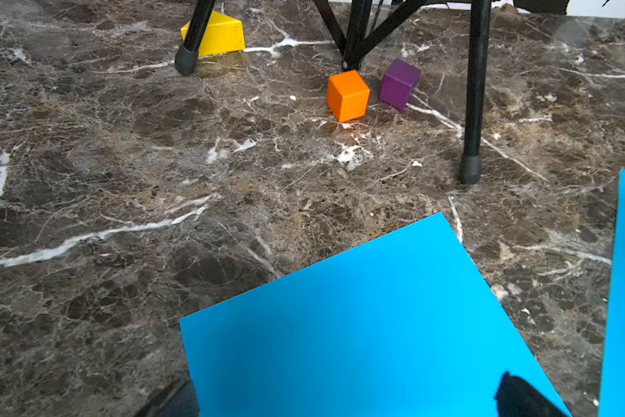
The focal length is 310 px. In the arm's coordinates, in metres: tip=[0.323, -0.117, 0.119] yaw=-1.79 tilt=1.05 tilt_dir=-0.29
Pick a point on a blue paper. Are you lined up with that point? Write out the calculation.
Blue paper: at (347, 366)
Where the gripper would land if lowered vertically: (319, 409)
Offset right in the picture ~ 0.018 m
Offset up in the picture ~ 0.022 m
Picture right, in the arm's axes = (cos(yaw), sin(yaw)) = (cos(-1.79), sin(-1.79)) = (-0.217, -0.976)
Picture up, in the arm's axes = (-sin(yaw), cos(yaw)) = (0.976, -0.217)
Move = offset right * picture right + offset up * picture up = 0.018 * (-0.217, -0.976) + 0.022 * (0.976, -0.217) = (0.018, -0.022) m
Target = tip + move = (0.323, -0.117) + (0.018, -0.022) = (0.341, -0.139) m
Length of the move = sqrt(0.018**2 + (-0.022)**2) = 0.028 m
Lined up (within 0.02 m)? 0.028 >= 0.02, so no
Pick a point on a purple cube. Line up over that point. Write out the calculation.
Purple cube: at (402, 76)
Where the gripper would land if lowered vertically: (319, 409)
Offset right in the picture ~ 0.067 m
Offset up in the picture ~ 0.259 m
Picture right, in the arm's axes = (cos(yaw), sin(yaw)) = (cos(-1.79), sin(-1.79)) = (-0.217, -0.976)
Picture up, in the arm's axes = (-sin(yaw), cos(yaw)) = (0.976, -0.217)
Move = offset right * picture right + offset up * picture up = 0.067 * (-0.217, -0.976) + 0.259 * (0.976, -0.217) = (0.238, -0.122) m
Target = tip + move = (0.323, -0.117) + (0.238, -0.122) = (0.561, -0.239) m
Length of the move = sqrt(0.238**2 + (-0.122)**2) = 0.267 m
Already lined up (within 0.02 m)? 0.267 >= 0.02, so no
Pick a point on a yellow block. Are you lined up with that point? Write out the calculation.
Yellow block: at (223, 38)
Where the gripper would land if lowered vertically: (319, 409)
Offset right in the picture ~ -0.112 m
Offset up in the picture ~ 0.306 m
Picture right, in the arm's axes = (cos(yaw), sin(yaw)) = (cos(-1.79), sin(-1.79)) = (-0.217, -0.976)
Picture up, in the arm's axes = (-sin(yaw), cos(yaw)) = (0.976, -0.217)
Move = offset right * picture right + offset up * picture up = -0.112 * (-0.217, -0.976) + 0.306 * (0.976, -0.217) = (0.323, 0.043) m
Target = tip + move = (0.323, -0.117) + (0.323, 0.043) = (0.646, -0.074) m
Length of the move = sqrt(0.323**2 + 0.043**2) = 0.326 m
Lined up (within 0.02 m)? 0.326 >= 0.02, so no
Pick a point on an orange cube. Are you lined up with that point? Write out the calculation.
Orange cube: at (347, 89)
Where the gripper would land if lowered vertically: (319, 409)
Offset right in the picture ~ 0.014 m
Offset up in the picture ~ 0.233 m
Picture right, in the arm's axes = (cos(yaw), sin(yaw)) = (cos(-1.79), sin(-1.79)) = (-0.217, -0.976)
Picture up, in the arm's axes = (-sin(yaw), cos(yaw)) = (0.976, -0.217)
Move = offset right * picture right + offset up * picture up = 0.014 * (-0.217, -0.976) + 0.233 * (0.976, -0.217) = (0.224, -0.064) m
Target = tip + move = (0.323, -0.117) + (0.224, -0.064) = (0.547, -0.181) m
Length of the move = sqrt(0.224**2 + (-0.064)**2) = 0.233 m
Lined up (within 0.02 m)? 0.233 >= 0.02, so no
